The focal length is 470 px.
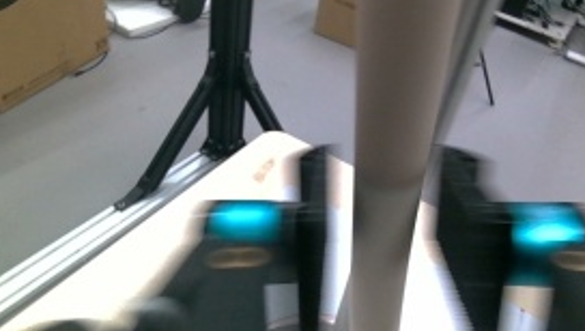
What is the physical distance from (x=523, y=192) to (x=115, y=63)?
155.6 cm

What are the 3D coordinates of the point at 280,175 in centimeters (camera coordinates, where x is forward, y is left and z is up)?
(51.2, 1.1, -1.1)

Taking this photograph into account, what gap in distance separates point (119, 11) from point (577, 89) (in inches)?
86.63

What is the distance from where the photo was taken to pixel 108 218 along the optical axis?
123.5 centimetres

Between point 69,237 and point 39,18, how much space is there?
2.447 feet

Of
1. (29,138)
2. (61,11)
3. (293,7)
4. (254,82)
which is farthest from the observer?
(293,7)

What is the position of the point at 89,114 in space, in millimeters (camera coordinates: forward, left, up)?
(1558, 642, 161)

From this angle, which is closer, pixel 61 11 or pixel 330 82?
pixel 61 11

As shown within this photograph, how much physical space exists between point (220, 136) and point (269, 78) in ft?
1.826

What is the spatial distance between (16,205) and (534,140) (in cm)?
177.9

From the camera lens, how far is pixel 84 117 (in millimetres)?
1548

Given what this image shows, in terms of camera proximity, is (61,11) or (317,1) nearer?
(61,11)

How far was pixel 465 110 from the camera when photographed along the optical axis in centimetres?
192.0

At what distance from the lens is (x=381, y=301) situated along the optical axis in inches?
4.27

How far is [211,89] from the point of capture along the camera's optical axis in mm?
1307

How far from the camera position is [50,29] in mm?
1556

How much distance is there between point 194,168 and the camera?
4.664 ft

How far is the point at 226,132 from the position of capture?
1418 mm

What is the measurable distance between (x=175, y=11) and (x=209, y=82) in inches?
38.06

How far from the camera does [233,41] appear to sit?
4.019ft

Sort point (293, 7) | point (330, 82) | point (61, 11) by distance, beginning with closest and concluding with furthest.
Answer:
point (61, 11)
point (330, 82)
point (293, 7)

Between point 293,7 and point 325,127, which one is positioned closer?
point 325,127

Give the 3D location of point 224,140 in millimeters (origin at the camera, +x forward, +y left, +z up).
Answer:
(1444, 200, 75)
